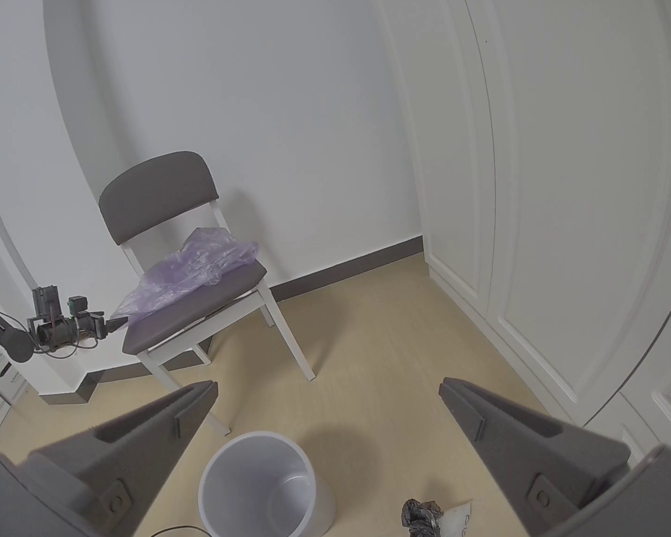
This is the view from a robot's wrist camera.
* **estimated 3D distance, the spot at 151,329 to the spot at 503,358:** 94.3 cm
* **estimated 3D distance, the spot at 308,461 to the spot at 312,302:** 79.4 cm
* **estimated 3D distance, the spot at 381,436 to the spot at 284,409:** 31.3 cm
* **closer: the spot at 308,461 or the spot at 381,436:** the spot at 308,461
